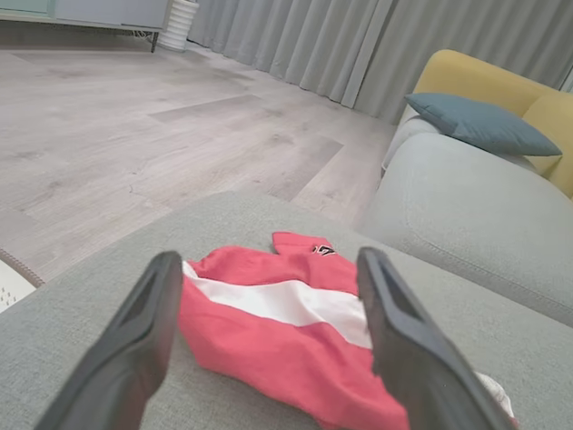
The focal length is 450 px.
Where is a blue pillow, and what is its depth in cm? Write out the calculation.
Location: (481, 125)
Edges: (407, 96), (559, 154)
Span in pixels = sqrt((559 - 407)**2 + (154 - 96)**2) = 163 px
Real span ~ 63.9 cm
Distance from the camera = focal length * real span / span in pixels = 450 * 63.9 / 163 = 176.4 cm
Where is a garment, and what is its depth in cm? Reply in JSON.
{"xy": [271, 322], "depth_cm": 28.3}
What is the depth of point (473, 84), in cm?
271.5
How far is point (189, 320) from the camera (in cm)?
27.4
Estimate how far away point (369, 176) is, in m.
2.136
